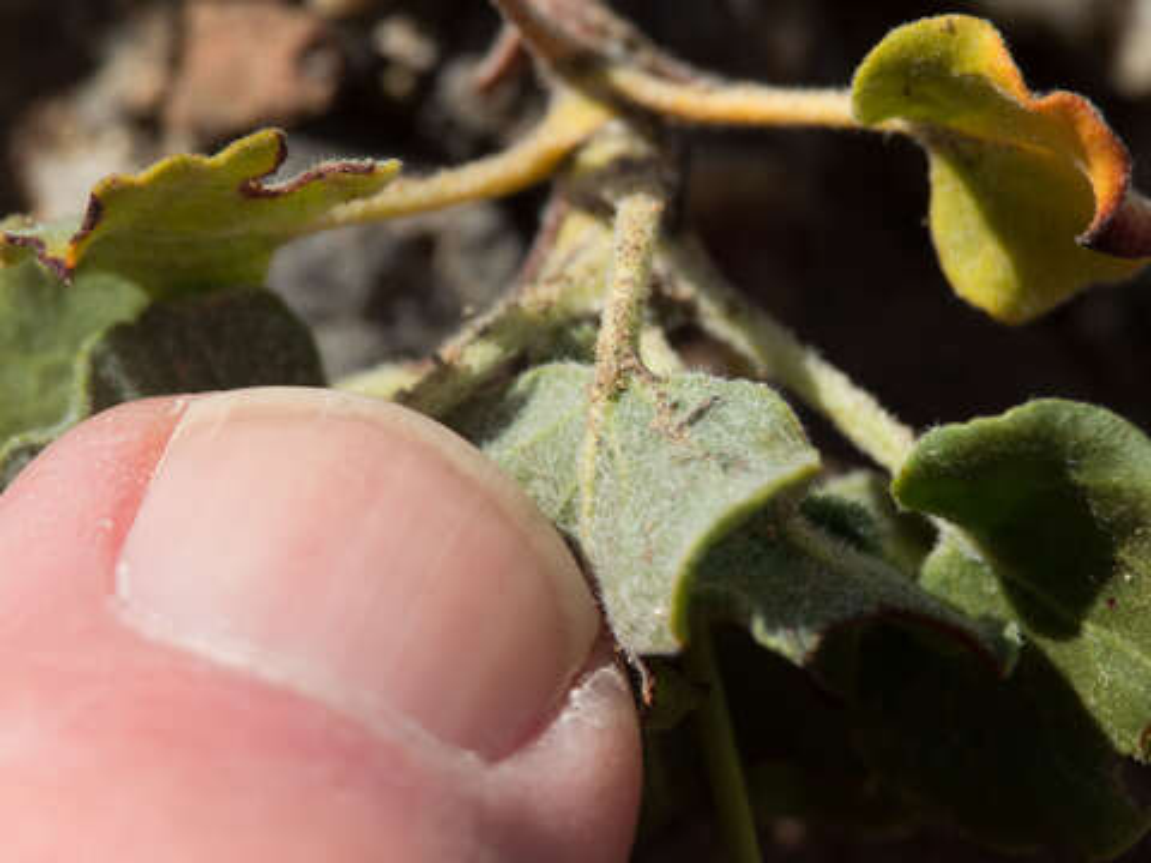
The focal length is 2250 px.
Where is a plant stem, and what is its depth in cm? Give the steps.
Location: (483, 171)
Edge pixels: (310, 231), (612, 113)
Span in pixels = sqrt((612 - 310)^2 + (231 - 113)^2) = 324 px
Actual span: about 1.1 cm
Distance = focal length * actual span / span in pixels = 2250 * 1.1 / 324 = 7.6 cm
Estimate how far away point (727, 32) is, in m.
0.104
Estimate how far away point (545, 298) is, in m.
0.075
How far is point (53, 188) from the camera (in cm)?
10.0
